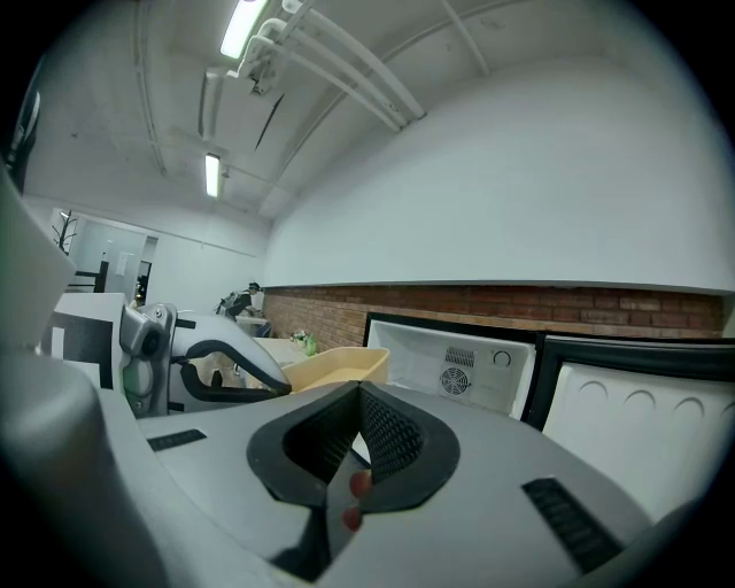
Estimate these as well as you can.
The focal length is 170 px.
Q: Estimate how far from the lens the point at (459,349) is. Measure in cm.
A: The depth is 47.9 cm.
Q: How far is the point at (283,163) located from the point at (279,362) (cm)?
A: Around 286.4 cm, point to point.
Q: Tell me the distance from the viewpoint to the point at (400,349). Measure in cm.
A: Looks like 56.1 cm.
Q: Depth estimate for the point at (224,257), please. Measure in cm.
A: It's 322.9 cm away.
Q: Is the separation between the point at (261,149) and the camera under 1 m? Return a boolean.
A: False
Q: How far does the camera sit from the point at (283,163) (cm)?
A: It's about 219.7 cm away.
